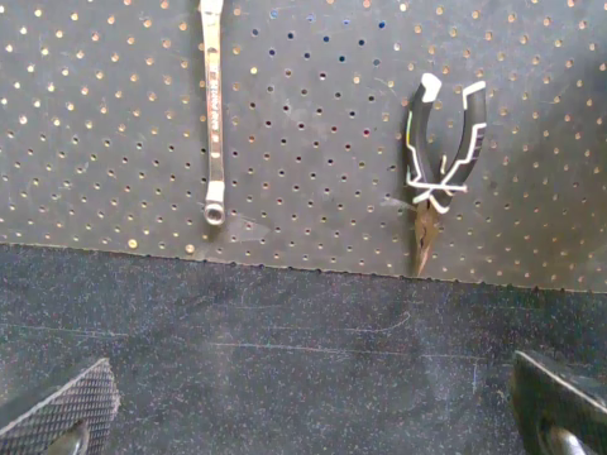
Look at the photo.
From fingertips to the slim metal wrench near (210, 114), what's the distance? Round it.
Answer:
10 in
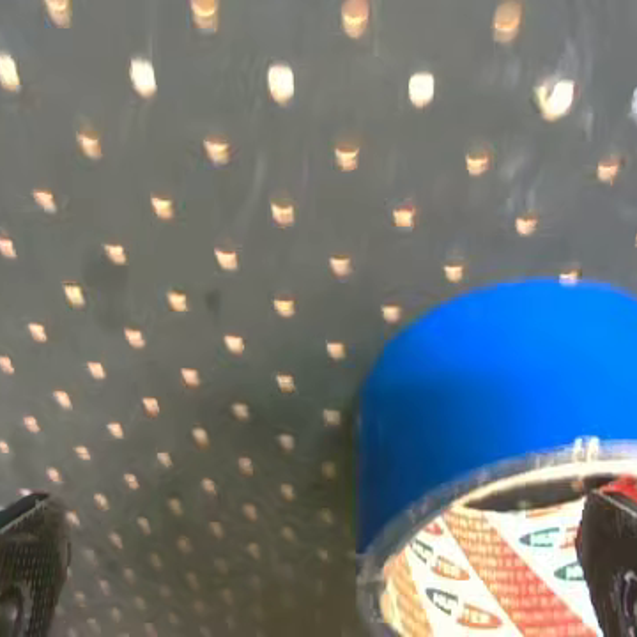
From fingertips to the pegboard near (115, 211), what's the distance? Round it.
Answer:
3 in
